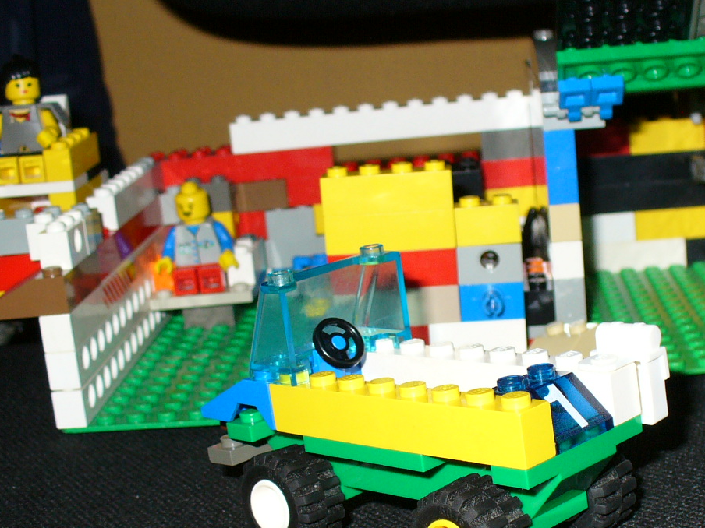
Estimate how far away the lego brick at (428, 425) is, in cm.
24.0
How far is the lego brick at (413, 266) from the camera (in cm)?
33.6
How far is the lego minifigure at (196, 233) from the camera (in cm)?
42.1
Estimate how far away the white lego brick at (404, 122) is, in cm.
43.1
